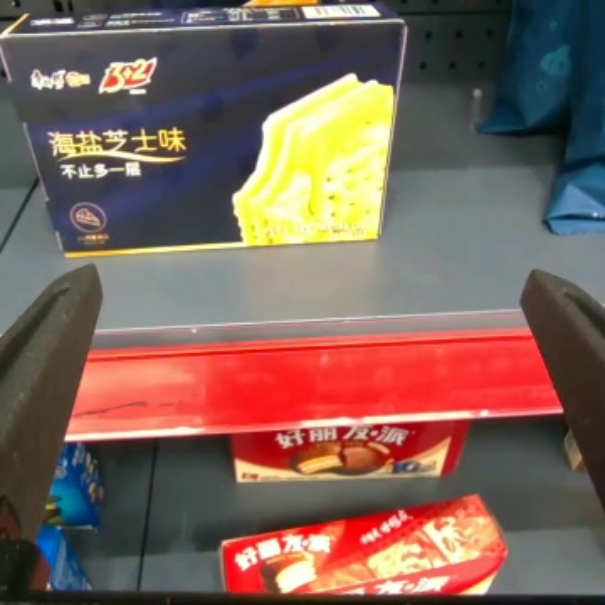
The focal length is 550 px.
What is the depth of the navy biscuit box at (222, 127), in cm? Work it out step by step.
True size: about 16.7 cm
Endpoints: (29, 136), (392, 120)
Size in the image = sqrt((392 - 29)^2 + (136 - 120)^2) = 363 px
Depth = focal length * true size / size in the image = 550 * 16.7 / 363 = 25.3 cm
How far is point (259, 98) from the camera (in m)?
0.249
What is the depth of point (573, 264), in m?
0.266
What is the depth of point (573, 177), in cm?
29.3
